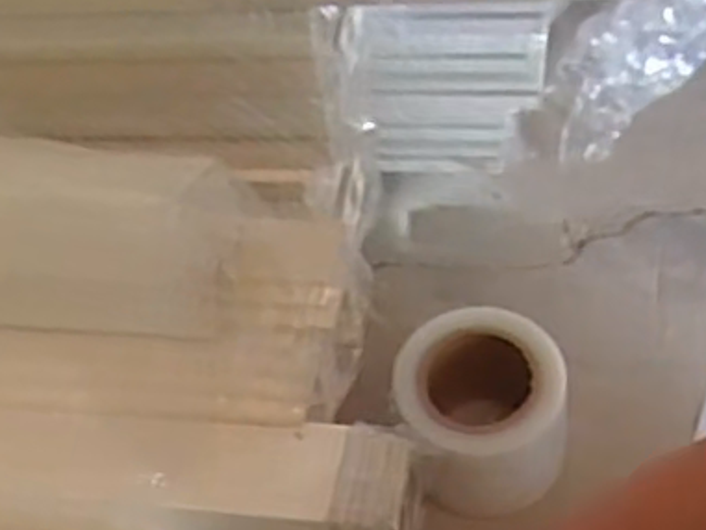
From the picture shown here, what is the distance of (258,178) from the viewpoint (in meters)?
0.673

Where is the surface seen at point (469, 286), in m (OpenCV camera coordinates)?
(0.100, 0.018, 0.920)

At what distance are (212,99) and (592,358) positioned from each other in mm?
389

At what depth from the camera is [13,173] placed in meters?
0.557

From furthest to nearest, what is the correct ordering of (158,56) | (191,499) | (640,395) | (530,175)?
(530,175)
(640,395)
(158,56)
(191,499)

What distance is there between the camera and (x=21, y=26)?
2.057 feet

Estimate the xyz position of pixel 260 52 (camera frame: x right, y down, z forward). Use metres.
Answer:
(-0.052, -0.120, 0.605)

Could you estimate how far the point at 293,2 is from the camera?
573 millimetres

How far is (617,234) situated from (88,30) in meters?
0.492

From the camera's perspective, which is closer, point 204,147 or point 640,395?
point 204,147

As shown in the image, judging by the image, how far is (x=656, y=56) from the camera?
974mm

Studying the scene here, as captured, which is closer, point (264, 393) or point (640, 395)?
point (264, 393)

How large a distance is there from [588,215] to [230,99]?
1.313 ft

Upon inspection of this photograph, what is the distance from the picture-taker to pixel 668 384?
84.2 centimetres

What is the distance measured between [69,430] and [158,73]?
0.211 m

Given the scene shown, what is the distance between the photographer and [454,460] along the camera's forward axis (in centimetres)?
71.3

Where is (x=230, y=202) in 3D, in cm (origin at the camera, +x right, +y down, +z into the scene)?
(-6.3, -3.2, 55.4)

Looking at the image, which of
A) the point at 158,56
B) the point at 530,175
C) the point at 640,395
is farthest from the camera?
the point at 530,175

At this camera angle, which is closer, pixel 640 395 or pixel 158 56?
pixel 158 56

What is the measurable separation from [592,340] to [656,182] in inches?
6.29

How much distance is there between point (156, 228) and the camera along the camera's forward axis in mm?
548

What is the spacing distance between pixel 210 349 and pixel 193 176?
0.099 metres

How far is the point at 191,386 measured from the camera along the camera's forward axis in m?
0.589
